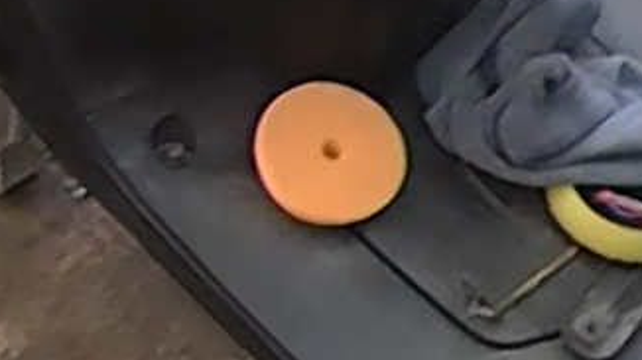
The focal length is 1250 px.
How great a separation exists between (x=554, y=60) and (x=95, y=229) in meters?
0.472

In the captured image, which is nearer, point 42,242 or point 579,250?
point 579,250

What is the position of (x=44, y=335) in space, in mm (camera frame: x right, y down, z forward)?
(-228, 128, 1016)

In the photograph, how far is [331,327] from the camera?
71.7 centimetres

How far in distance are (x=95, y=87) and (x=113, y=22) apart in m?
0.040

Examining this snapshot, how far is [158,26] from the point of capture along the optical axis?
0.729 meters

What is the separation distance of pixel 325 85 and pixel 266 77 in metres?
0.037

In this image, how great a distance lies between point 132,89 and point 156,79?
0.015m

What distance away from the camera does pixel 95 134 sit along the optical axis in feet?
2.383

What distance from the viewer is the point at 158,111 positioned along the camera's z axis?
74.9 cm

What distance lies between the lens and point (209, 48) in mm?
743

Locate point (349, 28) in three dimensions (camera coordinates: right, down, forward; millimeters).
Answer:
(17, -90, 749)

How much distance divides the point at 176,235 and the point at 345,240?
0.338 ft

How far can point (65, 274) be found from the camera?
1.048 meters

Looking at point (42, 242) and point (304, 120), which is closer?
point (304, 120)

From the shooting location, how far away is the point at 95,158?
28.67 inches

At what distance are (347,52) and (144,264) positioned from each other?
368mm

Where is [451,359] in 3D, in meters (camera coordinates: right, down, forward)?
(0.075, 0.103, 0.722)

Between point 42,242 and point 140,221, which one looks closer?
point 140,221

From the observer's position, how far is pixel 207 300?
737mm

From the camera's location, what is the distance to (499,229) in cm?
77.9
